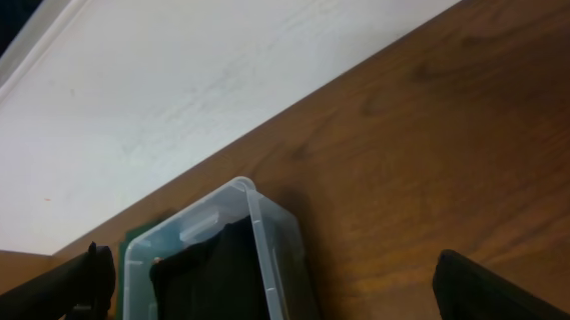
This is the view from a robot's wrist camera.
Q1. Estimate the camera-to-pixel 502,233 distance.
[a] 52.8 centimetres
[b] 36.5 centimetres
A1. [b] 36.5 centimetres

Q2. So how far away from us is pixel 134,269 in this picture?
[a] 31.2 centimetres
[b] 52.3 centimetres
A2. [b] 52.3 centimetres

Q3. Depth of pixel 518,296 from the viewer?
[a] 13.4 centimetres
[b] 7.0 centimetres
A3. [b] 7.0 centimetres

